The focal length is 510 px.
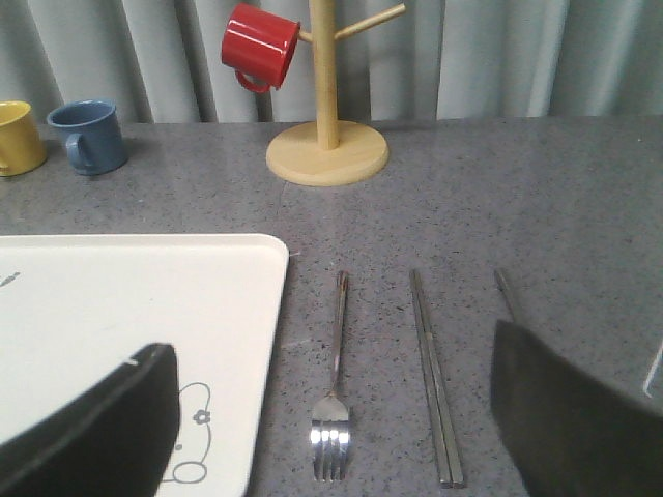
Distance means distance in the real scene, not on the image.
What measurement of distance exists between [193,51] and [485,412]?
1.898 feet

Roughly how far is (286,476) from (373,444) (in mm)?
57

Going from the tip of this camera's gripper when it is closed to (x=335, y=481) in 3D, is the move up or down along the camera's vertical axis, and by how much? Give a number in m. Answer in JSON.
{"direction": "down", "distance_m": 0.113}

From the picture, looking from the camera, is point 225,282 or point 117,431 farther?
point 225,282

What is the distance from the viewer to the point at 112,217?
0.532 meters

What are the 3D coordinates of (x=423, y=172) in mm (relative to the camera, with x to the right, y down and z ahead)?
(108, -73, 580)

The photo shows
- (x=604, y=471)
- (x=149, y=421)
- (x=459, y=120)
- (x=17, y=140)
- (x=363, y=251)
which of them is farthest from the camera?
(x=459, y=120)

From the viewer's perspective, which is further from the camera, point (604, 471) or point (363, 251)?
point (363, 251)

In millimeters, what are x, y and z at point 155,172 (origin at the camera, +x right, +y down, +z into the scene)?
(-204, -76, 607)

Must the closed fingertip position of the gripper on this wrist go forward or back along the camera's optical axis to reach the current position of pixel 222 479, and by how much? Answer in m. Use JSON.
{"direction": "forward", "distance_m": 0.189}

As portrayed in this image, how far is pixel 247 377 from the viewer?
36.4 cm

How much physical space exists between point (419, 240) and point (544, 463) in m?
0.392

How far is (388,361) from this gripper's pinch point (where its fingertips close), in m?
0.265

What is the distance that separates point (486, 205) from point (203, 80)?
423 mm

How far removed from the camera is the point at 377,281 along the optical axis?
0.440 m

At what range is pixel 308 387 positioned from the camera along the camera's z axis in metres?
0.356

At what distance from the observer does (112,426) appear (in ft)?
0.278

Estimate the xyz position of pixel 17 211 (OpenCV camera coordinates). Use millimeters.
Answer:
(-331, -26, 548)

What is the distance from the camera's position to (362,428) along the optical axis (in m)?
0.330

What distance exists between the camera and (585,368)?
0.359 meters

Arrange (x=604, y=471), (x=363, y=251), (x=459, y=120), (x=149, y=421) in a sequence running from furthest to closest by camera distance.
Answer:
(x=459, y=120), (x=363, y=251), (x=149, y=421), (x=604, y=471)

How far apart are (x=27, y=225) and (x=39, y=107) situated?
306 mm

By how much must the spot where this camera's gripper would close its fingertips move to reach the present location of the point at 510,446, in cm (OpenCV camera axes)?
(3.5, 1.2, -0.8)

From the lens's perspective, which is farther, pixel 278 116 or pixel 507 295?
pixel 278 116

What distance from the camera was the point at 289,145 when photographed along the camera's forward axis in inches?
24.43

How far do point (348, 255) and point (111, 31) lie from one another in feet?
1.537

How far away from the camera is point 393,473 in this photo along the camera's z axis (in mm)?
306
